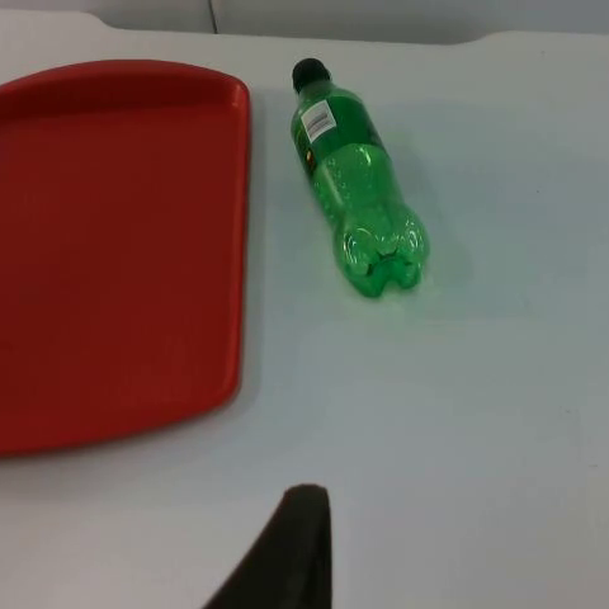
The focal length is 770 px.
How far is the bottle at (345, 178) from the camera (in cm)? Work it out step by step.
Actual size ≈ 5.7 cm
Edge pixels: (315, 193), (389, 157)
Size in pixels = √((389 − 315)² + (193 − 157)²) = 82 px
Distance from the camera = focal length × actual size ÷ size in pixels = 770 × 5.7 ÷ 82 = 53.5 cm
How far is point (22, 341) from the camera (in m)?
0.509
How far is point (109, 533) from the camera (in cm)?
41.9
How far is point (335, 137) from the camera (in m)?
0.538
